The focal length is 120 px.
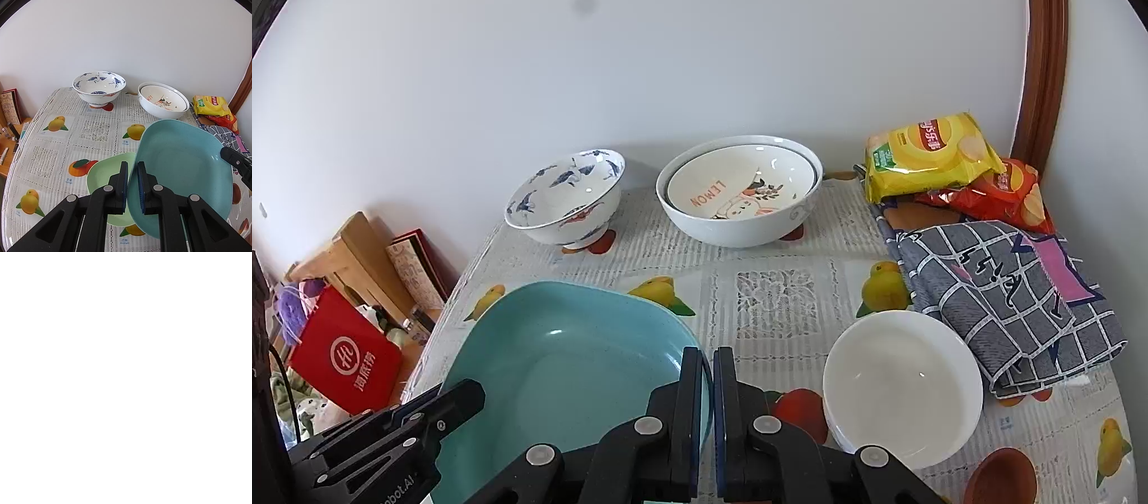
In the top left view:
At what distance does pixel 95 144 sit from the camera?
30.0 centimetres

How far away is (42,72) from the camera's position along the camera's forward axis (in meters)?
0.417

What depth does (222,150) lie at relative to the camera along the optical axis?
5.03 inches

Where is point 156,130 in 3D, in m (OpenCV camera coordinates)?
(0.041, 0.006, 0.156)

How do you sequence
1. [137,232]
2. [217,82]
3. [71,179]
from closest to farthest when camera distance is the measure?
[137,232] → [71,179] → [217,82]

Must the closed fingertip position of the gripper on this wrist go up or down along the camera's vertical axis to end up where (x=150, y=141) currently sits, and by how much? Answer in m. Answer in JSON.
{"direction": "up", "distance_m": 0.025}

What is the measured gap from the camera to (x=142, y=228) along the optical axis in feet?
0.259

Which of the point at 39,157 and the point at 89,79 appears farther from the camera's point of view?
the point at 89,79

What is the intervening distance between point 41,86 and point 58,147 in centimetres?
39.8

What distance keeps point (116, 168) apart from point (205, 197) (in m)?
0.186

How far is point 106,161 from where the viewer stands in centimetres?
24.1

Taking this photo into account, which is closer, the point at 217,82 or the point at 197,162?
the point at 197,162

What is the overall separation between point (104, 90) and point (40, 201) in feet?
1.388

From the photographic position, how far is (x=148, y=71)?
45.8 centimetres

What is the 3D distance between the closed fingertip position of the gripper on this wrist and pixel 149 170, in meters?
0.023

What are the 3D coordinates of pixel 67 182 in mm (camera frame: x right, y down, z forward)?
(-130, 121, 219)

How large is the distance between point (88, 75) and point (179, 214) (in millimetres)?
477

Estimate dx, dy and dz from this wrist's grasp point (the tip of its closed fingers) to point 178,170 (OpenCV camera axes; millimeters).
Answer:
(62, 13, 10)

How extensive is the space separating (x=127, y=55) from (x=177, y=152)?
0.414 meters

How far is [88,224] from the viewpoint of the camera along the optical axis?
1.69 inches

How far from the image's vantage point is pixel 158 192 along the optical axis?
68mm

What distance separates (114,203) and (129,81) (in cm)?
48.7

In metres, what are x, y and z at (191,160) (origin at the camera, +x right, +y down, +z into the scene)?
(0.093, 0.048, 0.147)

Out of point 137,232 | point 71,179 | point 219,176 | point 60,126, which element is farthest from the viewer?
point 60,126

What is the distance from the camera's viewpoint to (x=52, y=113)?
35.5cm

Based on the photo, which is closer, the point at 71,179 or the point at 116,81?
the point at 71,179

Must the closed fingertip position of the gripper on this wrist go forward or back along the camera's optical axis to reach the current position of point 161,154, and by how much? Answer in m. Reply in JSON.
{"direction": "forward", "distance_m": 0.019}
